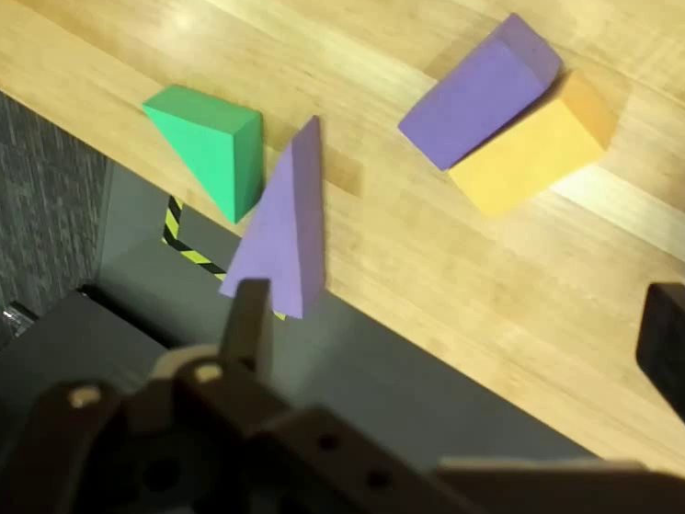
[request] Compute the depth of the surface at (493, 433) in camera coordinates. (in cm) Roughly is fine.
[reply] 205 centimetres
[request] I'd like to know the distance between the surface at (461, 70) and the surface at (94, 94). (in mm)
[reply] 307 millimetres
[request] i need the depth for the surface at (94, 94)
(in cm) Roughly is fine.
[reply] 51 centimetres
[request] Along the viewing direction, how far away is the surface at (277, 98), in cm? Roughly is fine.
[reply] 43 centimetres
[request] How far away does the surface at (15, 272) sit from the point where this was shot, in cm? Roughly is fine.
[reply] 277 centimetres
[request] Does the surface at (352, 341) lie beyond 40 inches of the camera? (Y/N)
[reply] Y
